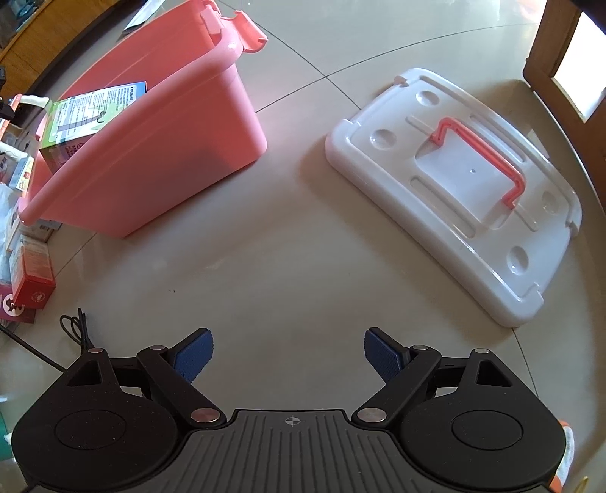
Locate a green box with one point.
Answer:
(87, 114)

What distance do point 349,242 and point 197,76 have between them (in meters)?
0.191

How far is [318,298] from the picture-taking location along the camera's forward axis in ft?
0.839

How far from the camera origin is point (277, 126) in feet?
1.007

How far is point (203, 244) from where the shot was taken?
29.8 cm

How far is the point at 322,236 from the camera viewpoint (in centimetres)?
26.6

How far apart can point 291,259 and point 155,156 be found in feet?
0.526

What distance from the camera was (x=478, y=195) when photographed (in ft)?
0.729

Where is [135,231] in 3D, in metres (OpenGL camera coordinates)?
(-0.200, 0.044, -0.329)

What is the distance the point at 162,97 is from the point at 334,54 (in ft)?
0.942

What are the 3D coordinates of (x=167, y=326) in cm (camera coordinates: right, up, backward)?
(-13.5, -6.8, -29.0)

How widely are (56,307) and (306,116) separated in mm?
486

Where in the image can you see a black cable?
(76,330)

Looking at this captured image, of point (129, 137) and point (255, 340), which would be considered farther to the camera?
point (255, 340)

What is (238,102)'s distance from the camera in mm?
211

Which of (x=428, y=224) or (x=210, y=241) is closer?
(x=428, y=224)

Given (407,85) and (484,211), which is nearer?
(484,211)

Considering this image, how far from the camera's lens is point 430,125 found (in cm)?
24.3

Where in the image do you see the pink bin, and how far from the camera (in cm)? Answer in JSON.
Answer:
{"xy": [159, 144], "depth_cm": 20.8}

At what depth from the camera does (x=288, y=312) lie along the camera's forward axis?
260mm
